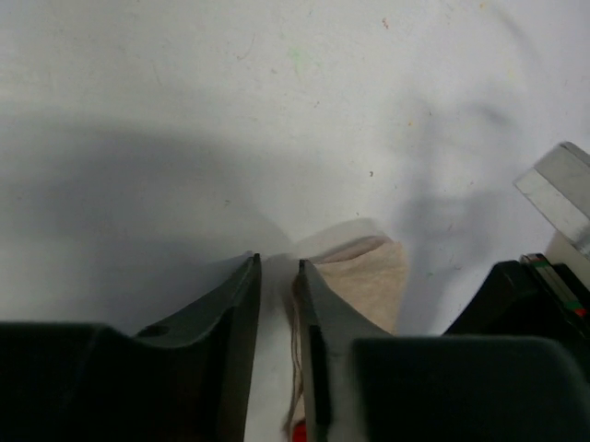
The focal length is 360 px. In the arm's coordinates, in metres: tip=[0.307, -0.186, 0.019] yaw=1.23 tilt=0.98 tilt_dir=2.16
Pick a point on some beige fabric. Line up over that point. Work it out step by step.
Beige fabric: at (367, 272)
Spot straight below the gripper: (264, 261)
Error right in the image ~ 0.065 m
Error up in the image ~ -0.015 m
Image right, in the arm's axes = (cos(yaw), sin(yaw)) = (cos(1.23), sin(1.23)) = (0.334, 0.942)
Image up, in the arm's axes = (-sin(yaw), cos(yaw)) = (-0.942, 0.334)
Move = error right * image right + error up * image up = 0.065 * (0.334, 0.942) + (-0.015) * (-0.942, 0.334) = (0.036, 0.056) m
Goal = tip + move = (0.307, -0.186) + (0.036, 0.056) = (0.343, -0.130) m
Length of the move = sqrt(0.036**2 + 0.056**2) = 0.067 m
Already lined up (within 0.02 m)? 0.067 >= 0.02, so no
